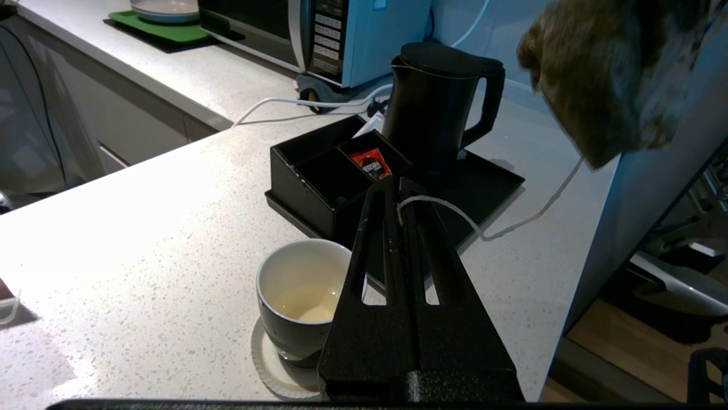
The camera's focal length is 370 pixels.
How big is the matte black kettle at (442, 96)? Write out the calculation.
Real size ≈ 17.7 cm
Opposite edges: (428, 170), (452, 47)
Apparent size = sqrt((452 - 428)^2 + (170 - 47)^2) = 125 px
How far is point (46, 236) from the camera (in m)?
0.427
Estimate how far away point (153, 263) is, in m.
0.418
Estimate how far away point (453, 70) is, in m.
0.470
